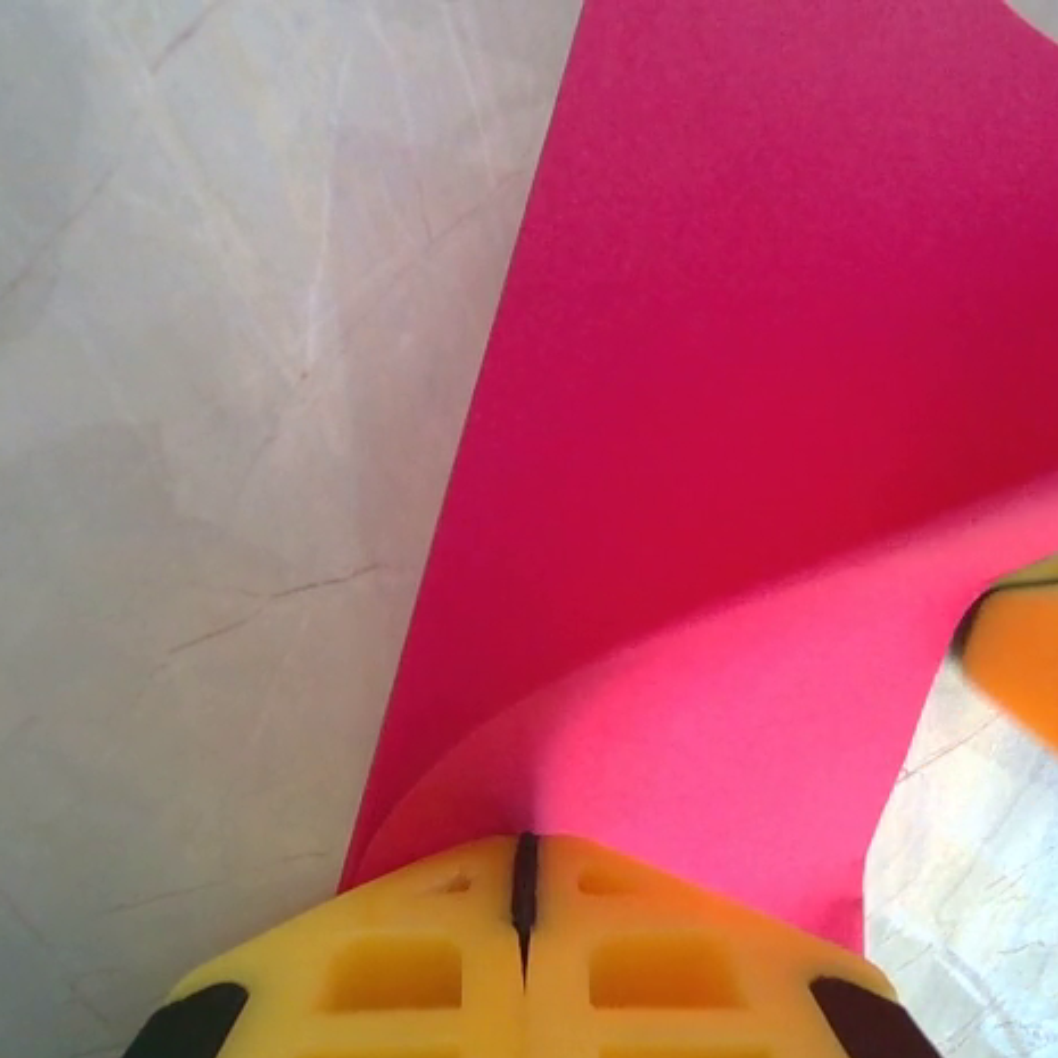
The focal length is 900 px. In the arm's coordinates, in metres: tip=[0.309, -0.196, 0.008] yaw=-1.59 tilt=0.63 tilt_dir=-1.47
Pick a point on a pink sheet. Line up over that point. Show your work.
Pink sheet: at (877, 306)
Spot straight below the gripper: (520, 887)
Error right in the picture ≈ 0.042 m
Error up in the picture ≈ 0.056 m
Picture right, in the arm's axes = (cos(yaw), sin(yaw)) = (cos(-1.59), sin(-1.59)) = (-0.019, -1.000)
Picture up, in the arm's axes = (-sin(yaw), cos(yaw)) = (1.000, -0.019)
Move = error right × picture right + error up × picture up = 0.042 × (-0.019, -1.000) + 0.056 × (1.000, -0.019) = (0.055, -0.043) m
Goal = tip + move = (0.309, -0.196) + (0.055, -0.043) = (0.364, -0.239) m
Length of the move = √(0.055² + (-0.043)²) = 0.070 m
Already lined up (within 0.02 m)? 0.070 ≥ 0.02, so no
